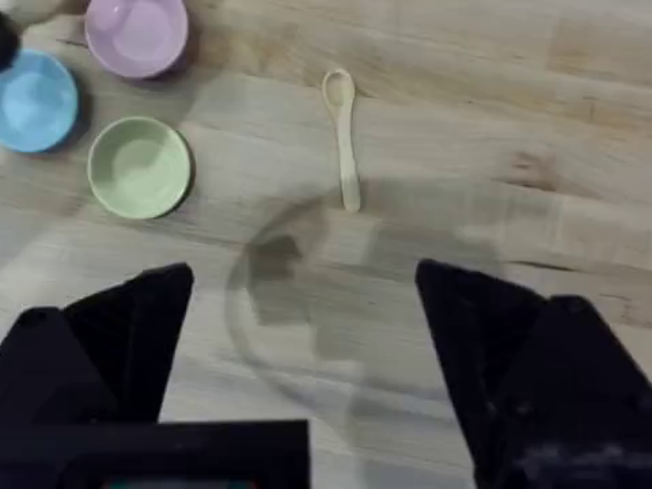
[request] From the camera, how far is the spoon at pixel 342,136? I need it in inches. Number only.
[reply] 15.1
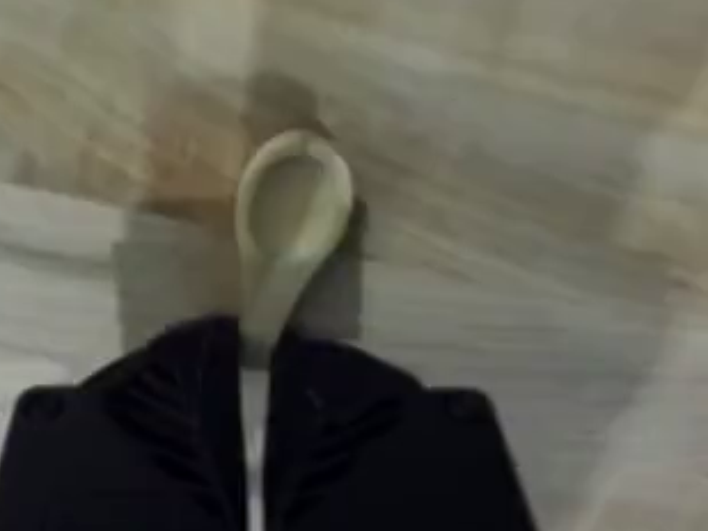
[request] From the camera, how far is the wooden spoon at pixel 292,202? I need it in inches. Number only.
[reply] 7.3
